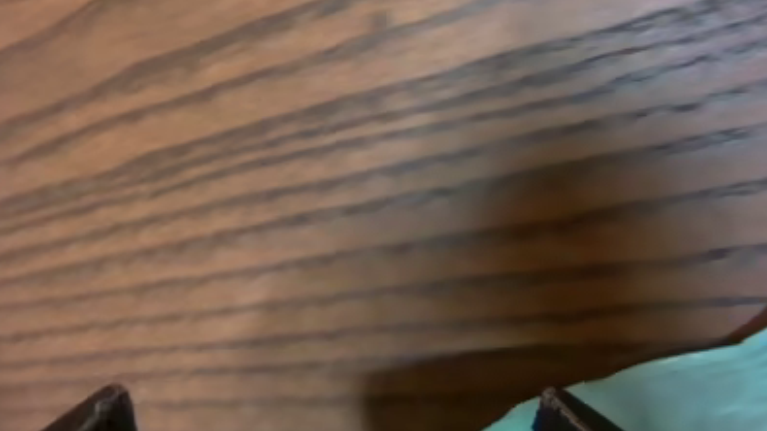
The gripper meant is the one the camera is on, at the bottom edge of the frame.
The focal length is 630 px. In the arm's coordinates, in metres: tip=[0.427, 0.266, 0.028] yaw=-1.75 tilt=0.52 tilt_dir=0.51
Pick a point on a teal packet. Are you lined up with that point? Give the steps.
Teal packet: pixel (738, 408)
Spot straight below the gripper: (389, 357)
Offset right in the picture ≈ 0.061 m
Offset up in the picture ≈ -0.002 m
Picture right, in the arm's axes = (cos(yaw), sin(yaw)) = (cos(-1.75), sin(-1.75)) = (-0.178, -0.984)
Picture up, in the arm's axes = (-sin(yaw), cos(yaw)) = (0.984, -0.178)
Move = offset right · picture right + offset up · picture up = 0.061 · (-0.178, -0.984) + (-0.002) · (0.984, -0.178) = (-0.013, -0.060) m
Target = tip + move = (0.427, 0.266) + (-0.013, -0.060) = (0.414, 0.206) m
Length of the move = √((-0.013)² + (-0.060)²) = 0.061 m
Lined up (within 0.02 m)? 0.061 ≥ 0.02, so no
